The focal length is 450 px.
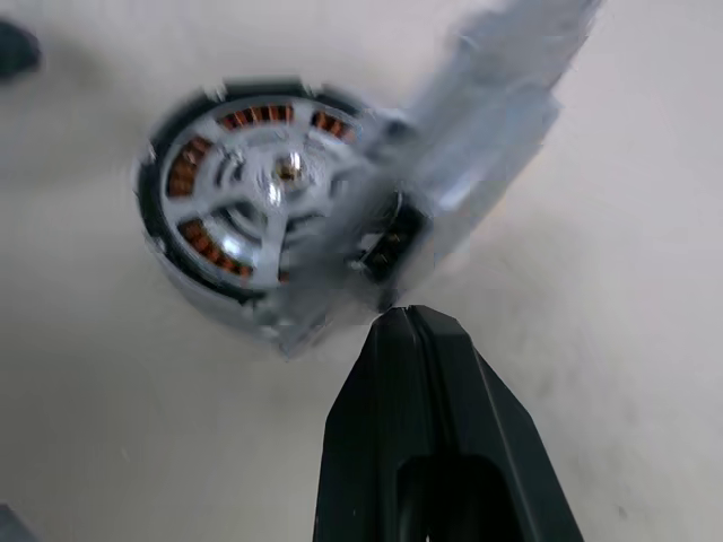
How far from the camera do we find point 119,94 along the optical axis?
0.565 ft

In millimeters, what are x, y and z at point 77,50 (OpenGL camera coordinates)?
(-112, 89, -177)

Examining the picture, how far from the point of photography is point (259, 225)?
139mm

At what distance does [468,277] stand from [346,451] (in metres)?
0.113

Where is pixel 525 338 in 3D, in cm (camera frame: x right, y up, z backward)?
(6.1, -2.4, -16.0)

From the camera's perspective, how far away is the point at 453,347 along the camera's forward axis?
0.236 feet

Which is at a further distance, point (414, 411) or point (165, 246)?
point (165, 246)

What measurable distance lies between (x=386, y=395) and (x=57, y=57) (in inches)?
7.64

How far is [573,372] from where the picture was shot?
6.17 inches

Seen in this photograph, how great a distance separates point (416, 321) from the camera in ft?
0.263

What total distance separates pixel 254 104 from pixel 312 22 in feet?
0.249

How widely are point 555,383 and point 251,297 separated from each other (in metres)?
0.107

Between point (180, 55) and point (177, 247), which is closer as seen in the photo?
point (177, 247)

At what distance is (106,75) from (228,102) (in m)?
0.061

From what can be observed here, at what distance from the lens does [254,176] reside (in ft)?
0.479

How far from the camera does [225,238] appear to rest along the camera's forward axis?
137 millimetres

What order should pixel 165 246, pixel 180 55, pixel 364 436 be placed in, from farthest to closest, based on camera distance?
pixel 180 55 → pixel 165 246 → pixel 364 436

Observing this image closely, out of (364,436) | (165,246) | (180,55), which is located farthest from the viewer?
(180,55)

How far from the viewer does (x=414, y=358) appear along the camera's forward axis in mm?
70

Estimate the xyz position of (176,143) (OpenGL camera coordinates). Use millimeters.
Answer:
(-59, 42, -146)

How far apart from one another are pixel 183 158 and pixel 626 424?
0.568 feet

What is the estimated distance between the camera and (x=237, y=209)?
141 mm
